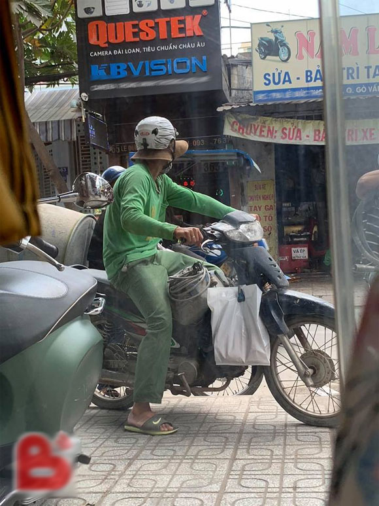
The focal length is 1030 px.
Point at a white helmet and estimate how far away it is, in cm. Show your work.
Pixel: (154, 133)
Opposite edges: (134, 137), (175, 129)
Size in pixels = √((175 - 134)² + (137 - 129)²) = 42 px
Physical size ≈ 18.7 cm
Depth = focal length · physical size / size in pixels = 1030 · 18.7 / 42 = 458.6 cm
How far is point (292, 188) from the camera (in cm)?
431.9
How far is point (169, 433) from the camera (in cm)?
552.5
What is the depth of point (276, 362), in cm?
569.7
